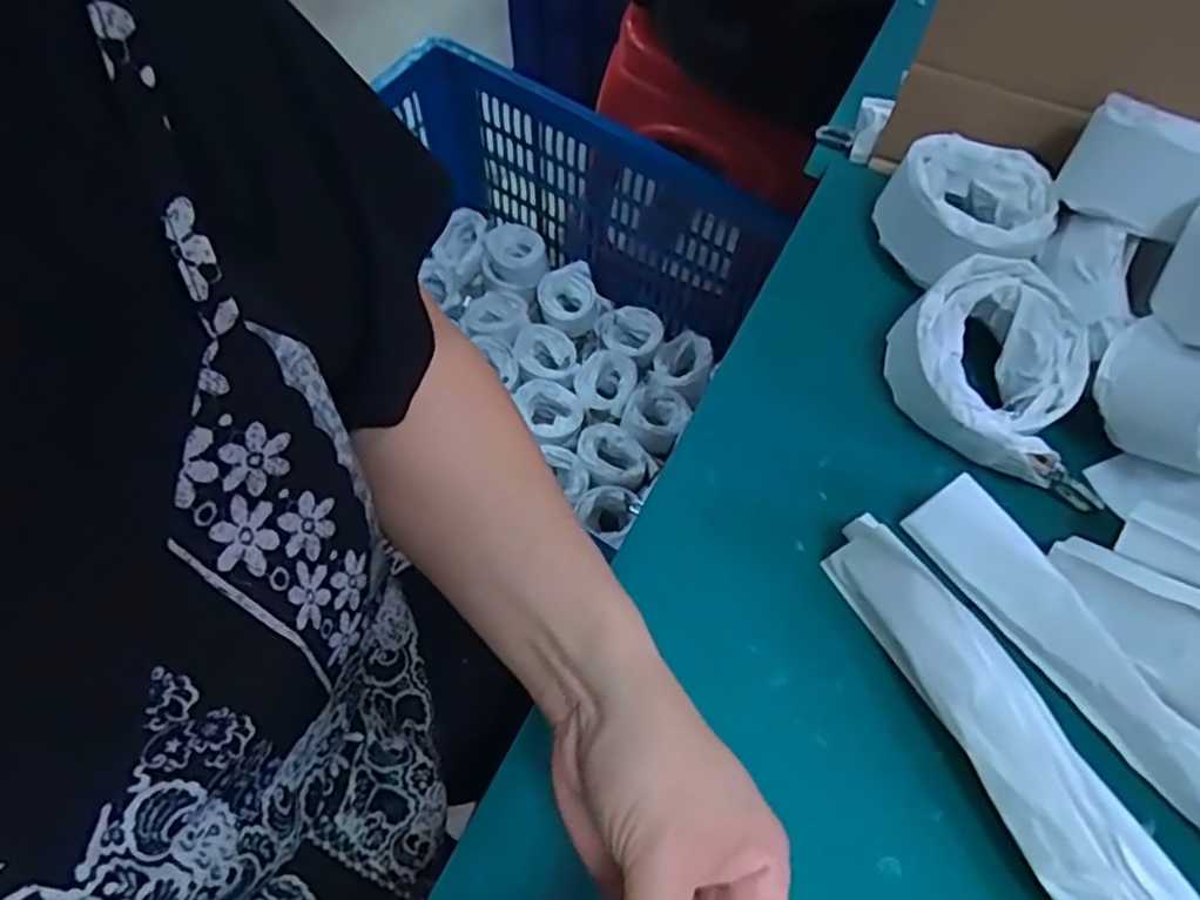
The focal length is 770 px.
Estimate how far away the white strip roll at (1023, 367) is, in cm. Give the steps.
Endpoints: (1028, 259), (957, 452)
Physical size ~ 11.0 cm
Size in the image = sqrt((1028 - 957)**2 + (452 - 259)**2) = 206 px
Distance = focal length * physical size / size in the image = 770 * 11.0 / 206 = 41.1 cm
